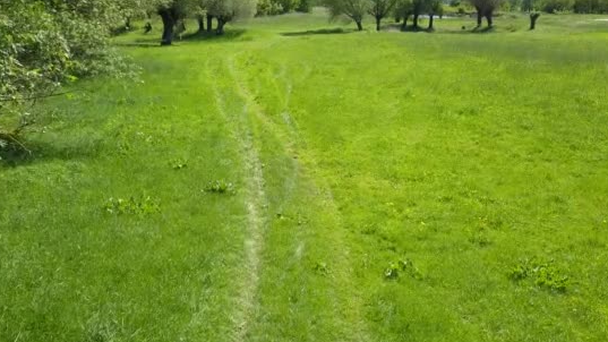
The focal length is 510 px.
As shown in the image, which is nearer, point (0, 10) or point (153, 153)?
point (0, 10)

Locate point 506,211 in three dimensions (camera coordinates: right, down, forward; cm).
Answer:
(673, 133, 1680)

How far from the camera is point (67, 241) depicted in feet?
44.6

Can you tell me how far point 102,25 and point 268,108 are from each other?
982 centimetres

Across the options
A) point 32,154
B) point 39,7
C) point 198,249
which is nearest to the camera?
point 198,249

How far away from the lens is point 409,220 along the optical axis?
645 inches

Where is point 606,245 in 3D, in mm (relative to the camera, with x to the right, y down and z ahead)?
(8768, 2151, 14599)

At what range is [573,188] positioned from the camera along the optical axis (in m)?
18.5

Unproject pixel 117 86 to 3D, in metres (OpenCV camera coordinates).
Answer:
(-11.98, -5.41, 33.05)

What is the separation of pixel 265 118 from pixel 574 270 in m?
17.6

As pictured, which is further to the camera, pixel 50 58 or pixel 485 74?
pixel 485 74

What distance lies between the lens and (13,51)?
13532 mm

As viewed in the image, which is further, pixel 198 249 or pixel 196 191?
pixel 196 191

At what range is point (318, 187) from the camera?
18944 millimetres

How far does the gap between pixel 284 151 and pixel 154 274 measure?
35.5ft

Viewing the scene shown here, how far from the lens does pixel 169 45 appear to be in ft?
201

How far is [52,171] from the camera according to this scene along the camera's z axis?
18149 millimetres

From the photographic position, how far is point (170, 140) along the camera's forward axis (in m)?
22.6

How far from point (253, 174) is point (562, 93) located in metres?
21.5

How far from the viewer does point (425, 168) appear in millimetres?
20656

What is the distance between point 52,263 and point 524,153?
1871 cm

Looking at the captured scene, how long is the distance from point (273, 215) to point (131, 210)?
432 cm

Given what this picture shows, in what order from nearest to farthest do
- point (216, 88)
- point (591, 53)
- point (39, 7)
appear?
point (39, 7), point (216, 88), point (591, 53)
